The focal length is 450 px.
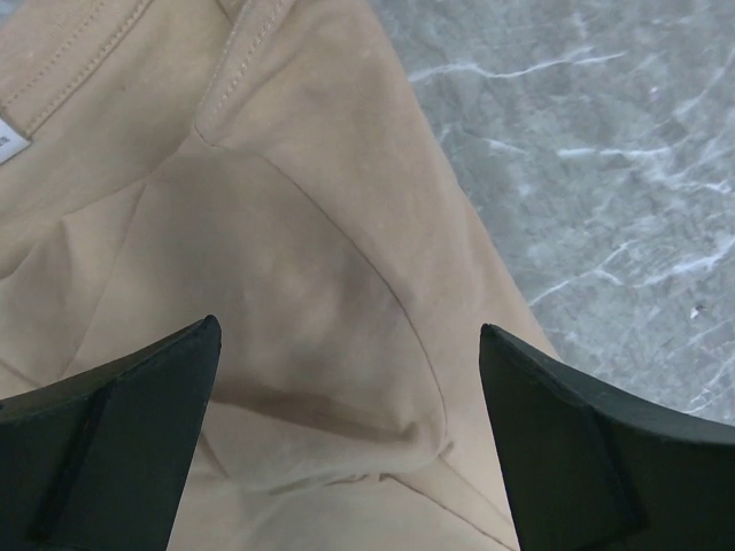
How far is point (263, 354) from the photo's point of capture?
207 mm

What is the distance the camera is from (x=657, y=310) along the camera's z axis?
310mm

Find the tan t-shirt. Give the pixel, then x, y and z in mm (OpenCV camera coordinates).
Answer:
(311, 264), at (-24, -6, 200)

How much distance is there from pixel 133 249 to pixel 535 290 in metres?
0.207

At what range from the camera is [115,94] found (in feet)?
0.495

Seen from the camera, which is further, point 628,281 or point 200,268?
point 628,281

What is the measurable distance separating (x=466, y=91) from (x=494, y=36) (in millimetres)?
25

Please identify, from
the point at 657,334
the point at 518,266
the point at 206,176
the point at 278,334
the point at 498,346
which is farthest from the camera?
the point at 657,334

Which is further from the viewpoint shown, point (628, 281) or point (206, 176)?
point (628, 281)

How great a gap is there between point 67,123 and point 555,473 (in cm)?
17.6

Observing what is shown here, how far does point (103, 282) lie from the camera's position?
0.171m

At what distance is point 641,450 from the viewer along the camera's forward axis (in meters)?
0.061

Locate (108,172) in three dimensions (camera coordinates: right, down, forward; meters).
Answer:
(-0.091, -0.038, 0.158)

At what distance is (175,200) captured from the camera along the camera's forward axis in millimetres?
170

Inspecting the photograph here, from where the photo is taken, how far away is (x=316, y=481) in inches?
9.64

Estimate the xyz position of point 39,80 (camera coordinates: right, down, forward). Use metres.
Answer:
(-0.104, -0.063, 0.142)

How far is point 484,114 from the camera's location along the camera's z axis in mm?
205

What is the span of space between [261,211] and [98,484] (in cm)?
12.0
